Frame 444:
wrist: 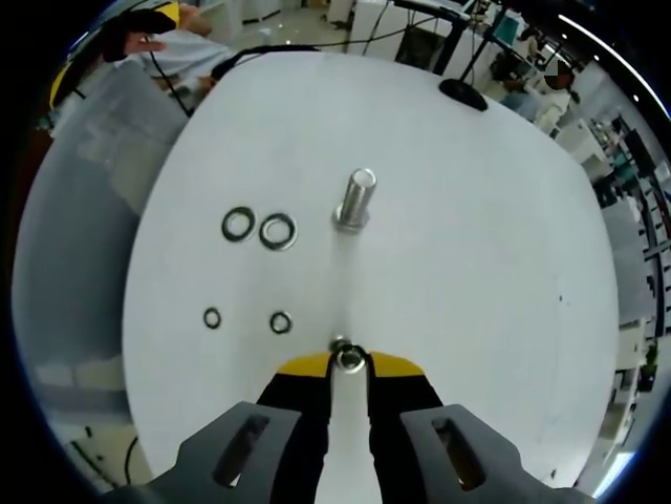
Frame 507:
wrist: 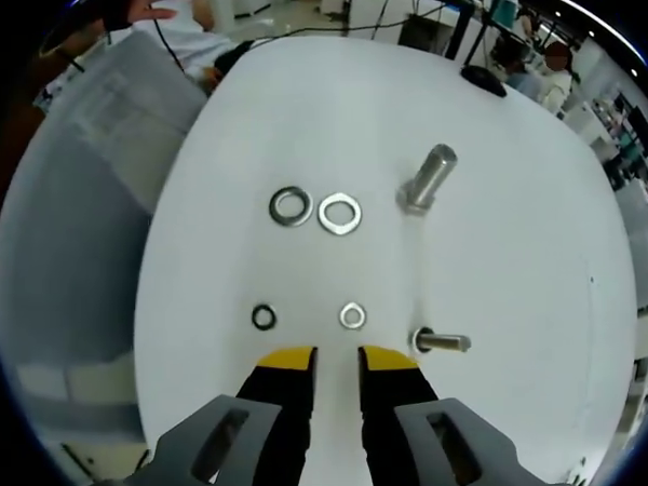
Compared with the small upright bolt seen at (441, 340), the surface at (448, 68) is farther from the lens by 190 millimeters.
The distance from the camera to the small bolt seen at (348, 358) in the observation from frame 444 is 117 millimeters.
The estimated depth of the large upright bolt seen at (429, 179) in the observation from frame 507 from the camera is 144 millimeters.
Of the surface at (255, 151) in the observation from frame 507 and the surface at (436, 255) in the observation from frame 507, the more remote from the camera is the surface at (255, 151) in the observation from frame 507.
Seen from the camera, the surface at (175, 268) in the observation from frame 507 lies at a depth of 163 millimeters.
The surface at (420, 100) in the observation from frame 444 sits 285 millimeters from the camera.
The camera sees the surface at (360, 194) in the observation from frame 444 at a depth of 149 millimeters.
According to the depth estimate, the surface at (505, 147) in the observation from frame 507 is 224 millimeters from the camera.
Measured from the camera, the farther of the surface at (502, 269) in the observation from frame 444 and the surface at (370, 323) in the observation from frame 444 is the surface at (502, 269) in the observation from frame 444.
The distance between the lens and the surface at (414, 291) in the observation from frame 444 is 192 millimeters.
